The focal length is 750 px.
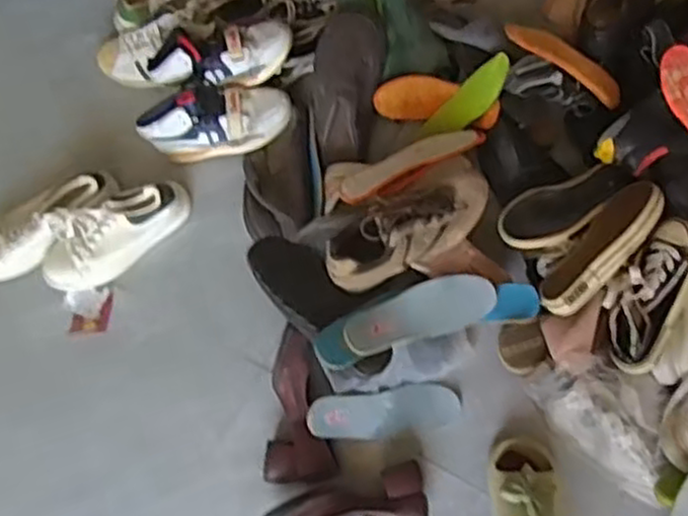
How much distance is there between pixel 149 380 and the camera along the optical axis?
4.195 feet

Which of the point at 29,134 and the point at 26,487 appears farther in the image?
the point at 29,134

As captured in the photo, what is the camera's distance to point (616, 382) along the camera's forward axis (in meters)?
1.08

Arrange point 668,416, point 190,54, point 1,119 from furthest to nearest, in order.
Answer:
point 1,119 → point 190,54 → point 668,416

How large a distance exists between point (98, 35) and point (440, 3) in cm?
63.9

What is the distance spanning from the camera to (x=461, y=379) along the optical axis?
1198mm

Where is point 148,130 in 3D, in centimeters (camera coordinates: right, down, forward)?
(-31.1, -21.1, 124.8)

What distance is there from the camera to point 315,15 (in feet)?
4.38

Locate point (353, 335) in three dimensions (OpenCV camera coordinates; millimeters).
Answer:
(18, 106, 1108)

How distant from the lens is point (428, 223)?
3.588 feet

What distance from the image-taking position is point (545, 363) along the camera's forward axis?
3.777ft

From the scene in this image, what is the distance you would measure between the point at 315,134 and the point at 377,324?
0.35 metres

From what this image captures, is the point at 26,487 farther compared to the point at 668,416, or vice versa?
the point at 26,487

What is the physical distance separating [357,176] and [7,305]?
59.3 cm

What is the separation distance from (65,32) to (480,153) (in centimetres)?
79.4

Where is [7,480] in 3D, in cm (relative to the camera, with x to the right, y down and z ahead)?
(-49.7, 32.4, 125.9)

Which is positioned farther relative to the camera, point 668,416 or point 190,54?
point 190,54

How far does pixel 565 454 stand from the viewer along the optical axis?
1.14 meters

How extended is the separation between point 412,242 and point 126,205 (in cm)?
47.7

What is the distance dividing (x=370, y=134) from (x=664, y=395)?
2.042 ft

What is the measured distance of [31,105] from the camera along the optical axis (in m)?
1.40

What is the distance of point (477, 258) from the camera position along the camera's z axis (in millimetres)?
1154

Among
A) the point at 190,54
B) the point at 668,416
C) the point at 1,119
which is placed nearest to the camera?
the point at 668,416
